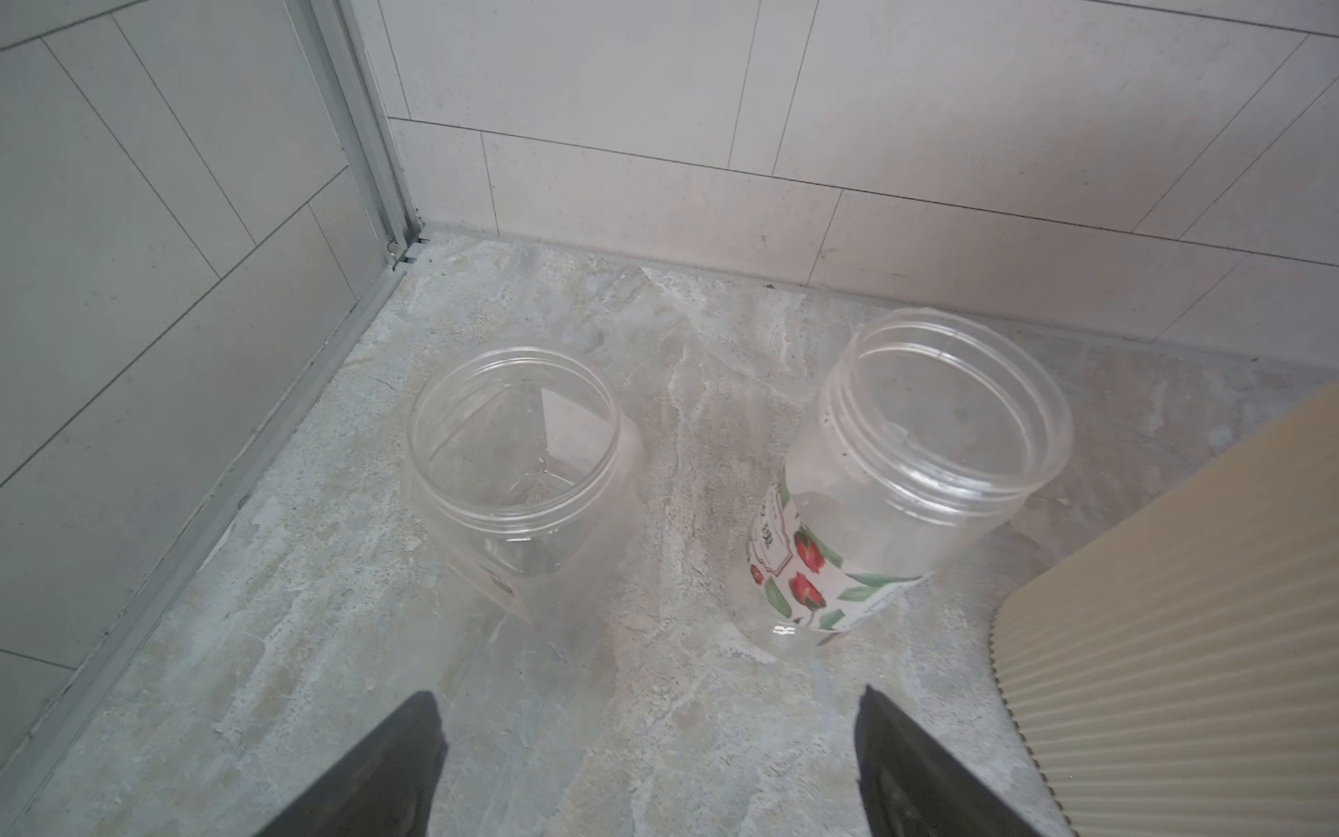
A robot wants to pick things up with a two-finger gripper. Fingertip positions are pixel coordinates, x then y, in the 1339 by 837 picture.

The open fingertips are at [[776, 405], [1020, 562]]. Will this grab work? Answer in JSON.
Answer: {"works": true}

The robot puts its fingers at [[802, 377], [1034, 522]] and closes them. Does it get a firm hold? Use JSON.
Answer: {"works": true}

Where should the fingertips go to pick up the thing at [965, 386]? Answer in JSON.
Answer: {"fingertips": [[795, 378], [1032, 548]]}

